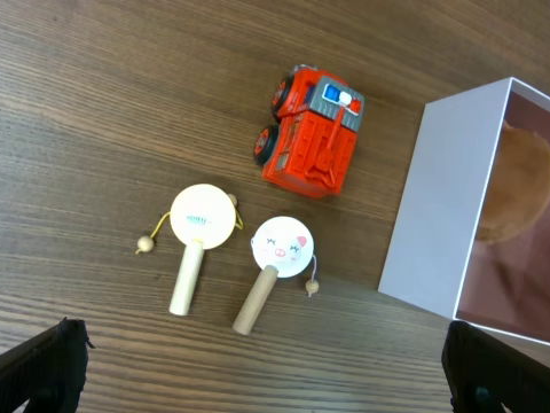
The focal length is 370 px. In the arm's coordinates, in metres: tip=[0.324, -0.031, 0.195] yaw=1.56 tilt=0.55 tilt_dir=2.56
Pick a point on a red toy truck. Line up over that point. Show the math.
Red toy truck: pixel (304, 148)
Spot straight below the gripper: (184, 249)
Gap right in the image ≈ 0.073 m
Gap up in the image ≈ 0.074 m
Image right, in the arm's axes = (cos(yaw), sin(yaw)) = (cos(1.56), sin(1.56)) = (0.011, 1.000)
Image up, in the arm's axes = (-sin(yaw), cos(yaw)) = (-1.000, 0.011)
Move = gap right * image right + gap up * image up = 0.073 * (0.011, 1.000) + 0.074 * (-1.000, 0.011) = (-0.073, 0.074) m
Goal = tip + move = (0.324, -0.031) + (-0.073, 0.074) = (0.251, 0.043) m
Length of the move = sqrt((-0.073)^2 + 0.074^2) = 0.104 m
Lined up before moving (within 0.02 m)? 0.104 >= 0.02, so no
